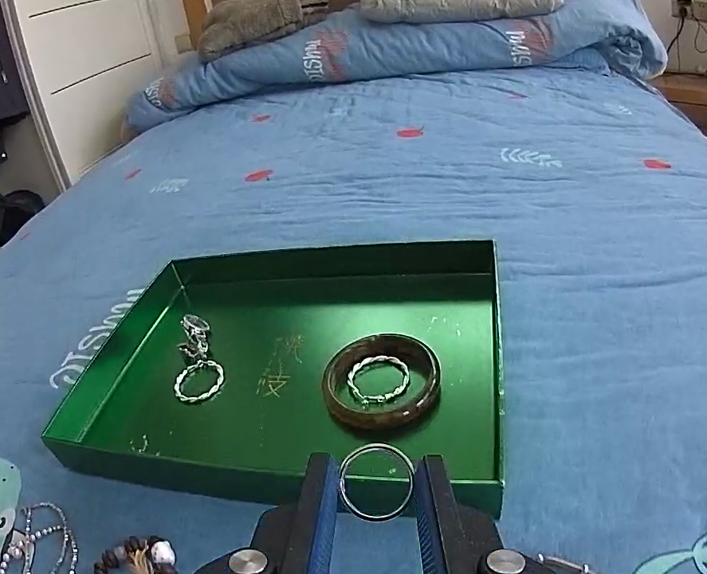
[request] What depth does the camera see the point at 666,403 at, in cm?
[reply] Around 24.9 cm.
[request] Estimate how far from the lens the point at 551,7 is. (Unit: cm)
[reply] I'd say 105.2 cm.
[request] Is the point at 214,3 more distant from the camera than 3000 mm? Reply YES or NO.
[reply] NO.
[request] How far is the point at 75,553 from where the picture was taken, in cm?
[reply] Somewhere near 23.9 cm.
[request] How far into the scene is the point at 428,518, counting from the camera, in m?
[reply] Depth: 0.091 m.
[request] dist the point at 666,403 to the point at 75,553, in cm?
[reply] Estimated: 38.1 cm.
